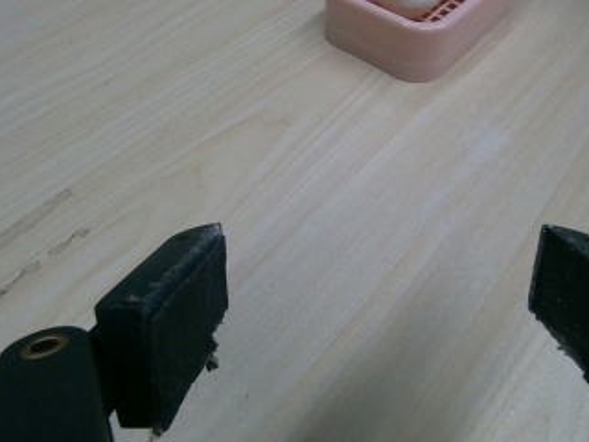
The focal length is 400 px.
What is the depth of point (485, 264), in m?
0.182
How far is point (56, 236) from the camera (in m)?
0.186
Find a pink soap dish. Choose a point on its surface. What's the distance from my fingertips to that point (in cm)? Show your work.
Where the fingertips would meet: pixel (378, 247), depth ≈ 11.4 cm
Pink soap dish: pixel (413, 46), depth ≈ 22.5 cm
Forward = object depth - fingertip depth = 22.5 - 11.4 = 11.1 cm
Right of the fingertips ≈ 2.9 cm
Down from the fingertips ≈ -10.6 cm
Total distance = sqrt(forward^2 + right^2 + down^2) = sqrt(11.1^2 + 2.9^2 + (-10.6)^2) = 15.6 cm
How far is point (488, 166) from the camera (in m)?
0.211
